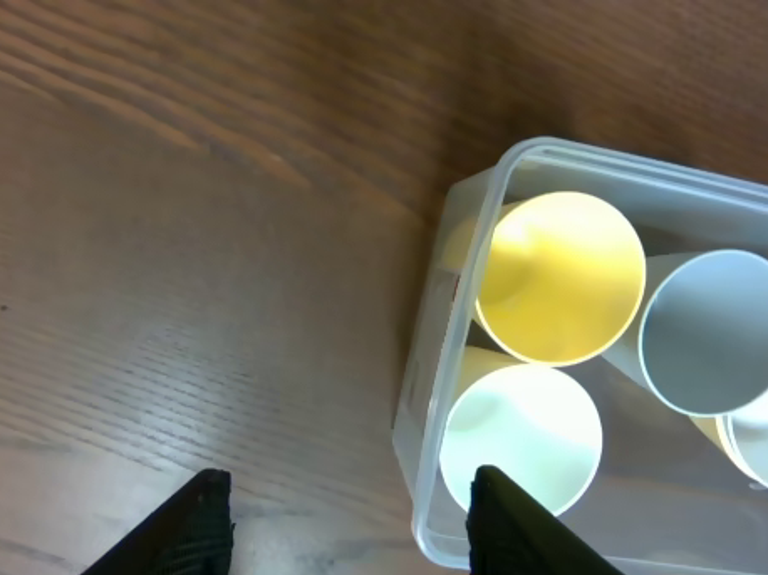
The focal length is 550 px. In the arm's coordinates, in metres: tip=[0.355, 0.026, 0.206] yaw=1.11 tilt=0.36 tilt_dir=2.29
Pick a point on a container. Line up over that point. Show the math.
Container: at (720, 538)
Going straight down, the gripper lands at: (282, 313)
Offset right in the picture ~ 0.298 m
Offset up in the picture ~ -0.158 m
Picture right, in the arm's axes = (cos(yaw), sin(yaw)) = (cos(1.11), sin(1.11)) = (0.445, 0.896)
Picture up, in the arm's axes = (-sin(yaw), cos(yaw)) = (-0.896, 0.445)
Move = offset right * picture right + offset up * picture up = 0.298 * (0.445, 0.896) + (-0.158) * (-0.896, 0.445) = (0.274, 0.197) m
Goal = tip + move = (0.355, 0.026) + (0.274, 0.197) = (0.629, 0.223) m
Distance to move = sqrt(0.274**2 + 0.197**2) = 0.337 m
Lined up already (within 0.02 m)? 0.337 >= 0.02, so no
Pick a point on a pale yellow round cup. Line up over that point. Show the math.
Pale yellow round cup: at (559, 300)
Going straight down, the gripper lands at: (282, 313)
Offset right in the picture ~ 0.139 m
Offset up in the picture ~ 0.013 m
Picture right, in the arm's axes = (cos(yaw), sin(yaw)) = (cos(1.11), sin(1.11)) = (0.445, 0.896)
Picture up, in the arm's axes = (-sin(yaw), cos(yaw)) = (-0.896, 0.445)
Move = offset right * picture right + offset up * picture up = 0.139 * (0.445, 0.896) + 0.013 * (-0.896, 0.445) = (0.050, 0.130) m
Goal = tip + move = (0.355, 0.026) + (0.050, 0.130) = (0.405, 0.156) m
Distance to move = sqrt(0.050**2 + 0.130**2) = 0.139 m
Lined up already (within 0.02 m)? 0.139 >= 0.02, so no
